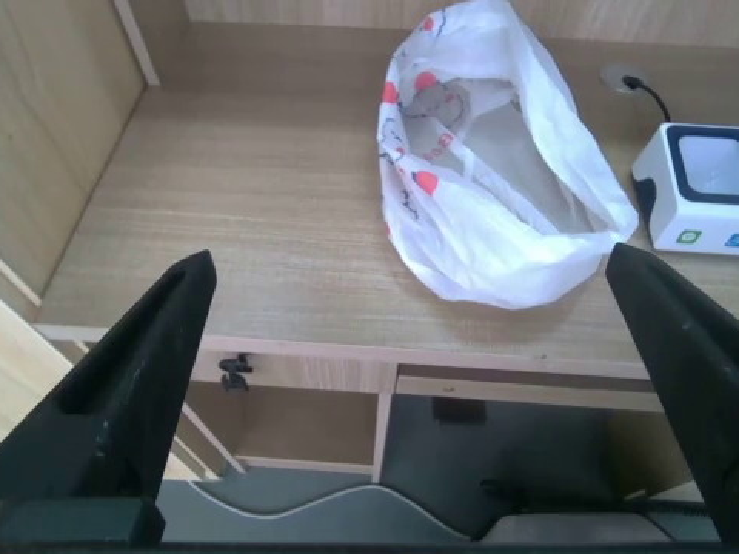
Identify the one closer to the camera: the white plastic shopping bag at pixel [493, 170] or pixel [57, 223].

pixel [57, 223]

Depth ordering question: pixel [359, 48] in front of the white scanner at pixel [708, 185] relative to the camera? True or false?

false

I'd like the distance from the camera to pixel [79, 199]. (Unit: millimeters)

486 mm

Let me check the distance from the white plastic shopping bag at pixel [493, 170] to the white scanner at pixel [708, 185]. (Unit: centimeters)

19.4 cm

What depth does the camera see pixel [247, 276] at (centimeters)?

45.7 cm

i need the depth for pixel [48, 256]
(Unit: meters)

0.445 m

